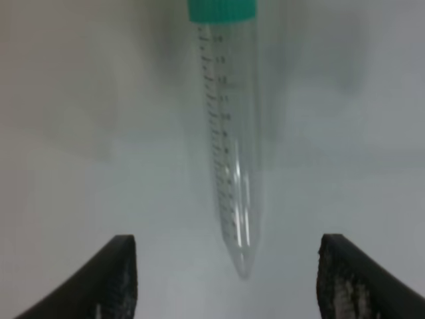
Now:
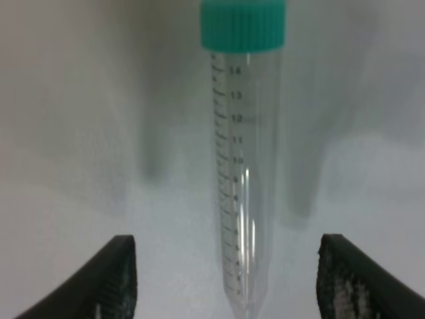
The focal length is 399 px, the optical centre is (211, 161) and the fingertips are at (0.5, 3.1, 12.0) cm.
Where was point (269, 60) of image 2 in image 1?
[245, 28]
